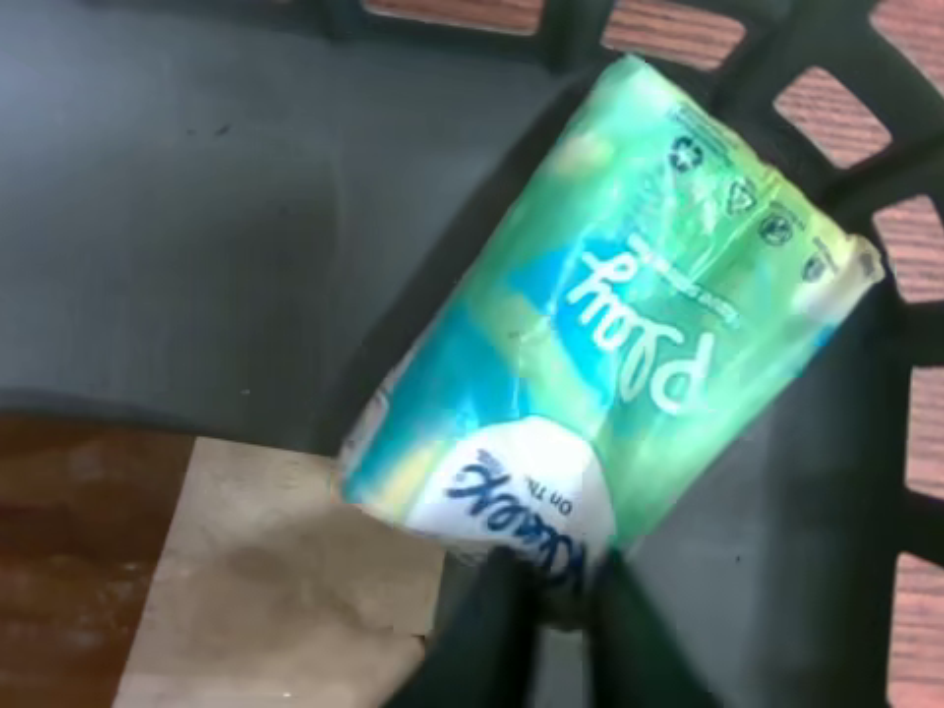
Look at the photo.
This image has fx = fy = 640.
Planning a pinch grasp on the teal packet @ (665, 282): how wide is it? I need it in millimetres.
I'd say 44mm.
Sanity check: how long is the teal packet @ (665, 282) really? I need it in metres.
Somewhere around 0.066m.
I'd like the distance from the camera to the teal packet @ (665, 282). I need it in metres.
About 0.085m.
